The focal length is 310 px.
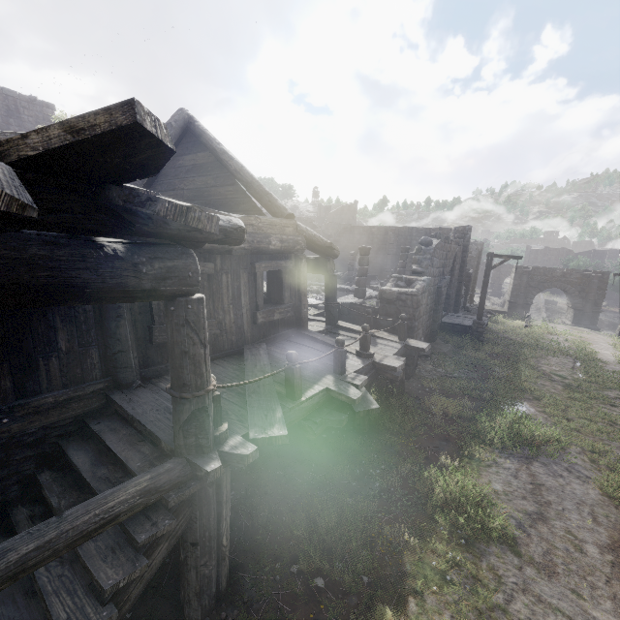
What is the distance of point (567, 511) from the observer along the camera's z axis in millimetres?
5520

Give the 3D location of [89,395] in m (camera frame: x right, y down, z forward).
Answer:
(-3.18, 1.24, 4.47)

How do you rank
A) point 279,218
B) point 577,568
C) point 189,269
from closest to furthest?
point 189,269
point 577,568
point 279,218

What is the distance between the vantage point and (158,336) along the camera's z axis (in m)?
5.26

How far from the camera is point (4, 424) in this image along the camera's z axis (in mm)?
3779

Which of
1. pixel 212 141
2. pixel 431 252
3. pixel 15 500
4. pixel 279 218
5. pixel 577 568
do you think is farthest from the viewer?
pixel 431 252

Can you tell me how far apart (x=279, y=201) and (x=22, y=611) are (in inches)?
304

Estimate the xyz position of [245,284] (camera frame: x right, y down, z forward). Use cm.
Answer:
(-143, -57, 688)

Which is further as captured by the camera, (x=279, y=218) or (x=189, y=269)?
(x=279, y=218)

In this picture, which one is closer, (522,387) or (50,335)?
(50,335)

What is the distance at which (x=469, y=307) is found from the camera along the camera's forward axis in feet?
96.6

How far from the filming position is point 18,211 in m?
1.35

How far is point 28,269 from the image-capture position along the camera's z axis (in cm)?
210

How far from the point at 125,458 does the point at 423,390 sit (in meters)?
8.99

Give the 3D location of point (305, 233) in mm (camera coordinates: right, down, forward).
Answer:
(-118, -2062, 8406)

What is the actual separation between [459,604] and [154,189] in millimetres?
13205

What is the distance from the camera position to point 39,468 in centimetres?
411

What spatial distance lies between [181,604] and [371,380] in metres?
5.00

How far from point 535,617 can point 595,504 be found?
10.2ft

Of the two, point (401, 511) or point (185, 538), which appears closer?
point (185, 538)

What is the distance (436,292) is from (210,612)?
14446 millimetres

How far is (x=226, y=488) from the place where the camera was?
3809mm

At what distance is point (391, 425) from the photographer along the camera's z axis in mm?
7910
